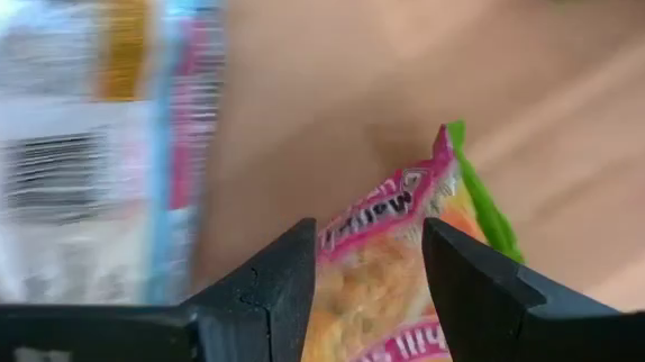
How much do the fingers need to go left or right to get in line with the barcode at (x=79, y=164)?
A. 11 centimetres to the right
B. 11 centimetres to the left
B. 11 centimetres to the left

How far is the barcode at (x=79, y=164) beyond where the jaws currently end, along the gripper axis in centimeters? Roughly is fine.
3 centimetres

